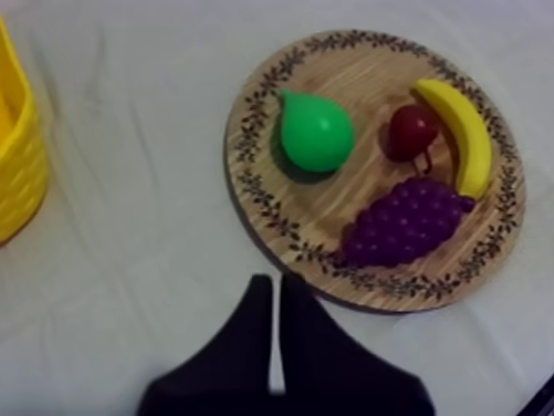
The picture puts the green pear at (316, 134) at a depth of 38.4 centimetres.
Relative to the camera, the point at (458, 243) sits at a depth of 38.6 centimetres.
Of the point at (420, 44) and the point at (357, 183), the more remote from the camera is the point at (420, 44).
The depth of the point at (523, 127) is 46.1 centimetres.
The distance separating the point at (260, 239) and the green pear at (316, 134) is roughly 10.8 centimetres.
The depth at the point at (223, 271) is 37.6 centimetres.
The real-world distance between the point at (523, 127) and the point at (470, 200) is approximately 16.9 centimetres.
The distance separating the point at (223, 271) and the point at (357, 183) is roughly 15.6 centimetres.
